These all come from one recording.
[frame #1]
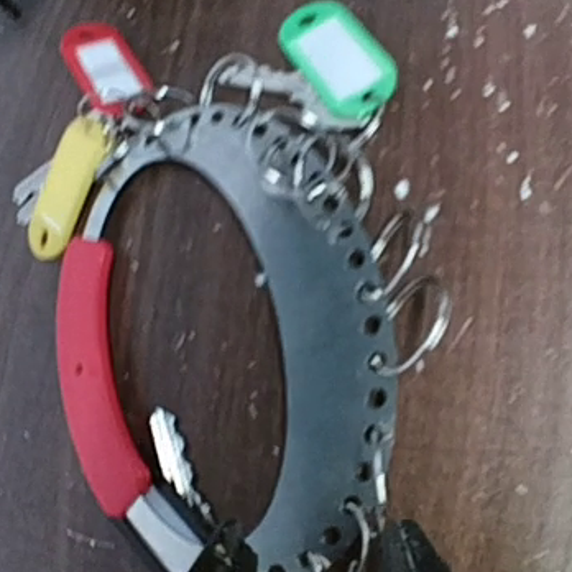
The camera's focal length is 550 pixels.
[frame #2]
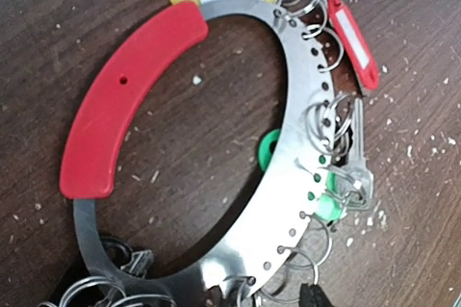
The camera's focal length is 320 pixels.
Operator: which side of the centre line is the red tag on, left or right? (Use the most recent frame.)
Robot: right
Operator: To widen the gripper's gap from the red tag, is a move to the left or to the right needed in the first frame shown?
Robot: right
